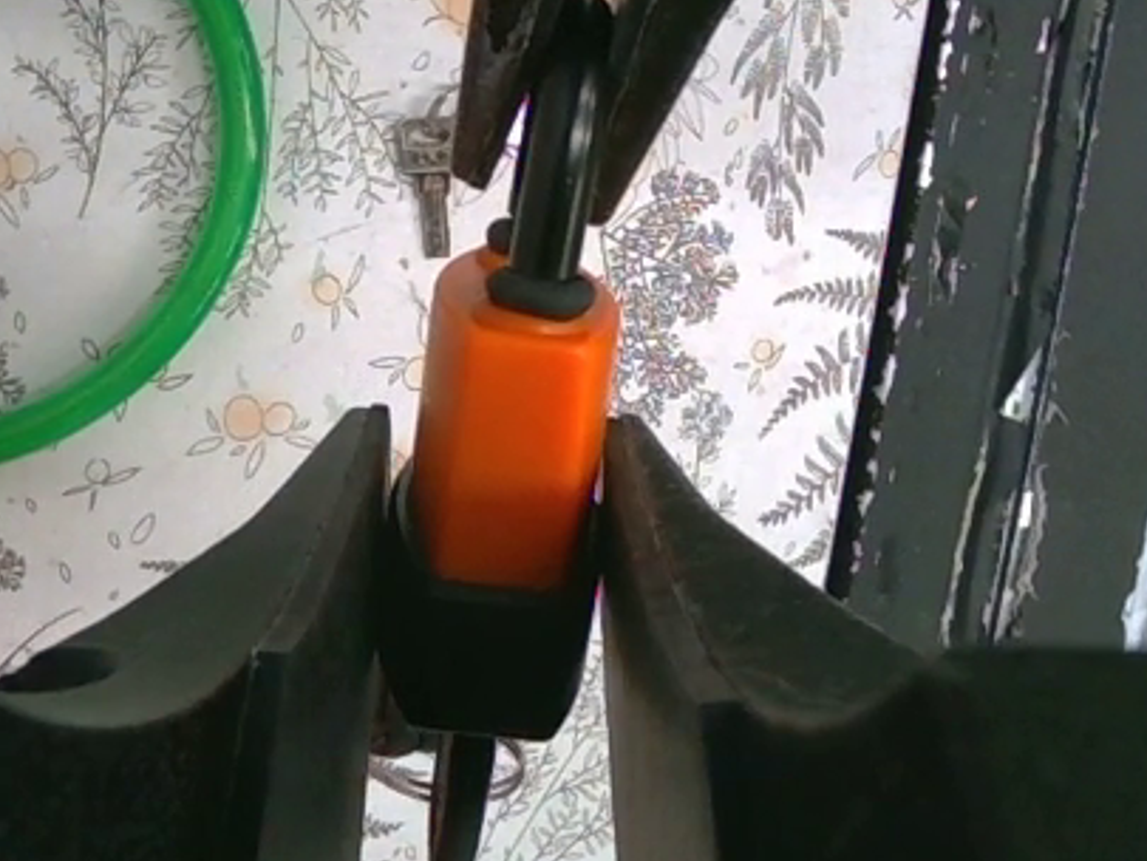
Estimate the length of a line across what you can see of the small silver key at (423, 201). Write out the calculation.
Physical span ≈ 3.9 cm
Edges: (423, 117), (423, 253)
Apparent span = 253 - 117 = 136 px
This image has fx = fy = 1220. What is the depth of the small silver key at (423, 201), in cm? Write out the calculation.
Depth = focal length * physical span / apparent span = 1220 * 3.9 / 136 = 35.0 cm
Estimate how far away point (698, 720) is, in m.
0.06
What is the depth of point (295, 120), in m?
0.34
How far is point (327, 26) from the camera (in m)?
0.34
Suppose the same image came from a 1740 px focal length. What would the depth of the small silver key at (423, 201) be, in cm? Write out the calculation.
Depth = focal length * physical span / apparent span = 1740 * 3.9 / 136 = 49.9 cm
